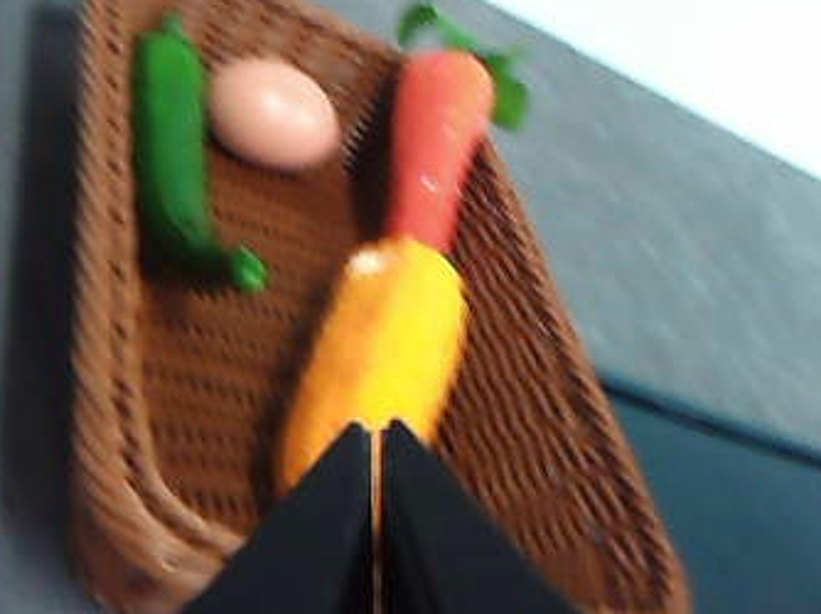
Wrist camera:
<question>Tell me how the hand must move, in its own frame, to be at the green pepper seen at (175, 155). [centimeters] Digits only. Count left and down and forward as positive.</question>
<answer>7.2, 5.8, 26.8</answer>
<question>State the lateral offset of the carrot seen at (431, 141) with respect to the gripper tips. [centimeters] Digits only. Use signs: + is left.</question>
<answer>-2.2</answer>
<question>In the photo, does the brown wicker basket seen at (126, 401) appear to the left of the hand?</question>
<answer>Yes</answer>
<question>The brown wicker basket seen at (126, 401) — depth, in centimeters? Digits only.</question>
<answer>25.9</answer>
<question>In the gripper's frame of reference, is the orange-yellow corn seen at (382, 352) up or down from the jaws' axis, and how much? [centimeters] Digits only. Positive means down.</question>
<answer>9.9</answer>
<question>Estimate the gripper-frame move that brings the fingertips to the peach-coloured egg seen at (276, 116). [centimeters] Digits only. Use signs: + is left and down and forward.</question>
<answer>4.2, 6.1, 32.5</answer>
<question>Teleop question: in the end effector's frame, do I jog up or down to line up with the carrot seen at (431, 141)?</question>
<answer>down</answer>
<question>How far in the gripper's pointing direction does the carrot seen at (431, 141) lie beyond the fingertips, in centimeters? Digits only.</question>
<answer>33.9</answer>
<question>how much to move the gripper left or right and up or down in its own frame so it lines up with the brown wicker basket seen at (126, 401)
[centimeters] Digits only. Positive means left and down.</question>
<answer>5.9, 6.7</answer>
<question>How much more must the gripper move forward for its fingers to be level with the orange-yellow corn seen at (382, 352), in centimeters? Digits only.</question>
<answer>20.0</answer>
